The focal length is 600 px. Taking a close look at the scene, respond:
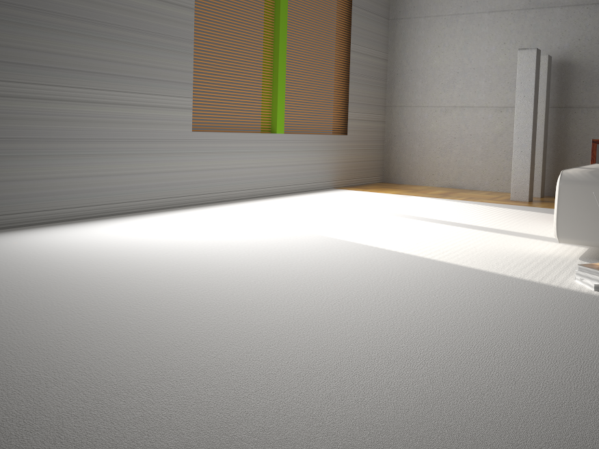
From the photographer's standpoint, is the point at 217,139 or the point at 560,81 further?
the point at 560,81

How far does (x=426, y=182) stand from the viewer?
825cm

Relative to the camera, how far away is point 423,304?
2560 mm

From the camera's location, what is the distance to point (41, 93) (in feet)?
13.4

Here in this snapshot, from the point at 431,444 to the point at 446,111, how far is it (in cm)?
703

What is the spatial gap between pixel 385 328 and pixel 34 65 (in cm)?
311

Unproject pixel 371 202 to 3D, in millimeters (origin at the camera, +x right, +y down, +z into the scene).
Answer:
(733, -223, 6120)

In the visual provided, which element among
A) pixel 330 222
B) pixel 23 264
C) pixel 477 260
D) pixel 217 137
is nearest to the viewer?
pixel 23 264

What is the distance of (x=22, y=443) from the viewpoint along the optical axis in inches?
55.3

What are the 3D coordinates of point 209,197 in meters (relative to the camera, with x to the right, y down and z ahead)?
(-0.83, -0.26, 5.62)

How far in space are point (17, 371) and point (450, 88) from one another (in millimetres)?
7079

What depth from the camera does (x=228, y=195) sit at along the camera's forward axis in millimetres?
5845

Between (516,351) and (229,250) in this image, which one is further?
(229,250)

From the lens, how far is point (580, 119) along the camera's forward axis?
278 inches

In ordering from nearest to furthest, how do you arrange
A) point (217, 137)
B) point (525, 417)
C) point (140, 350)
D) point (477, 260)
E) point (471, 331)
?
1. point (525, 417)
2. point (140, 350)
3. point (471, 331)
4. point (477, 260)
5. point (217, 137)

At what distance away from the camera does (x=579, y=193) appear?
3.51 meters

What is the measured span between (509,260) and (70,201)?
3.03 meters

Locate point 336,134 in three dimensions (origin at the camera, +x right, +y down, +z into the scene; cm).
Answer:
(46, -114, 753)

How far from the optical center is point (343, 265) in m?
3.24

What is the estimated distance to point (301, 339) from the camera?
2101 millimetres

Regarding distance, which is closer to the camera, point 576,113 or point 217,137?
point 217,137

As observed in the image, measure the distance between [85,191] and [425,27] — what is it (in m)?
5.37

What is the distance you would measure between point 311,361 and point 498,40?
21.9 ft
